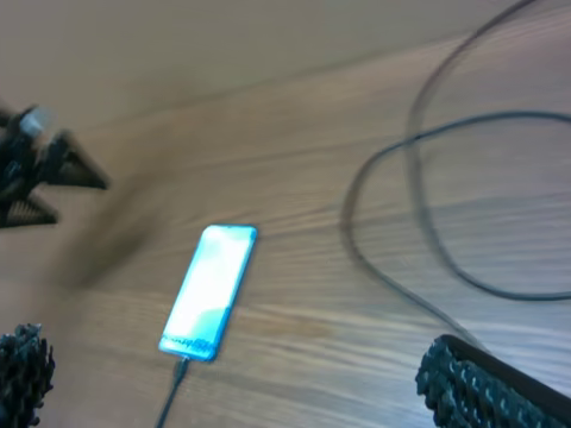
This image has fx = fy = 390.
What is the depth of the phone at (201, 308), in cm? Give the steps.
Physical size ~ 15.9 cm
Edge pixels: (185, 356), (230, 224)
Apparent size = sqrt((230 - 185)**2 + (356 - 224)**2) = 139 px
Distance from the camera = focal length * physical size / apparent size = 390 * 15.9 / 139 = 44.6 cm
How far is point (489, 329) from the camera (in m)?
0.29
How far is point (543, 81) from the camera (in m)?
0.39
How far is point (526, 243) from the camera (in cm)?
31.6
